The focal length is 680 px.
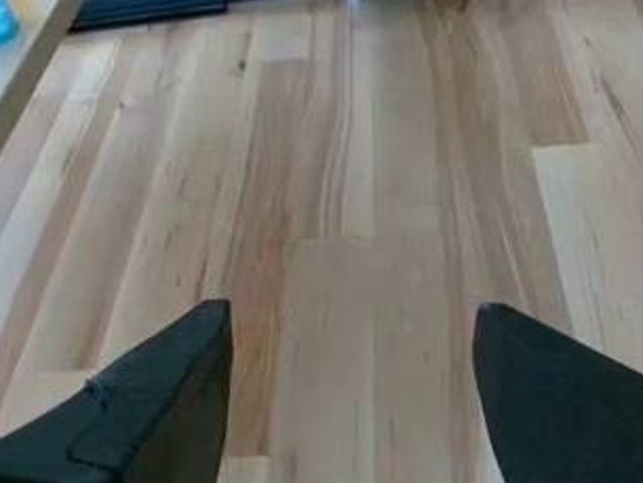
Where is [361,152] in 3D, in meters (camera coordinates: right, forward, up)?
(0.023, 0.400, 0.052)

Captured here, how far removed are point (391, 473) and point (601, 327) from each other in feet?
0.368

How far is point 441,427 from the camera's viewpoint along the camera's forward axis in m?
0.284

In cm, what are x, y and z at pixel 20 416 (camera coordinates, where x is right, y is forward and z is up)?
(-14.2, 31.9, -8.2)

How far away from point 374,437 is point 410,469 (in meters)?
0.020

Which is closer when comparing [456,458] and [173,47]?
[456,458]

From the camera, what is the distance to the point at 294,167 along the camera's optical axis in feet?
1.315

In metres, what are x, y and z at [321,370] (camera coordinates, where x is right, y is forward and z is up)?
(0.000, 0.310, -0.058)

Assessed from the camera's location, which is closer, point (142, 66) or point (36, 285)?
point (36, 285)

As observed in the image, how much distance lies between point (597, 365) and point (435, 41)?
411mm

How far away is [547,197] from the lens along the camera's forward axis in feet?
1.163

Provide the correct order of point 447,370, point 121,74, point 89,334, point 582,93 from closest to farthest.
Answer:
point 447,370 → point 89,334 → point 582,93 → point 121,74

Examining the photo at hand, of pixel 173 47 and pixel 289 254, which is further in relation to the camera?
pixel 173 47

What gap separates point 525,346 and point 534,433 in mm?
11

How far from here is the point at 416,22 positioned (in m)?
0.482

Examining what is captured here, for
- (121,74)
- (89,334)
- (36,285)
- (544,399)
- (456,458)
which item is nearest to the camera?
(544,399)

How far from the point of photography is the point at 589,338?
299 millimetres

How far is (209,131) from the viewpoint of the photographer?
43.7 cm

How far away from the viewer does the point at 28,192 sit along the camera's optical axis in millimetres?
426

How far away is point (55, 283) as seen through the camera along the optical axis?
1.216 ft

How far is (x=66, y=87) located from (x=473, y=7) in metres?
0.303

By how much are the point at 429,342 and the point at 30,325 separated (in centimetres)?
20.5

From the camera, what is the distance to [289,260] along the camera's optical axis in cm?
35.5
